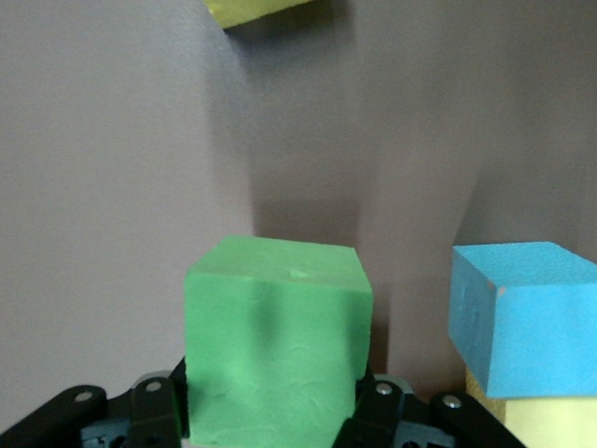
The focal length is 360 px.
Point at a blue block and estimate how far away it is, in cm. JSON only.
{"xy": [523, 326], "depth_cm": 16.9}
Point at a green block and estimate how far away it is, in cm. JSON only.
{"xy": [278, 310], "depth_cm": 11.5}
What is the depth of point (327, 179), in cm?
20.6
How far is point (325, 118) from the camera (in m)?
0.197
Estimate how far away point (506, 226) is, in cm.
21.6
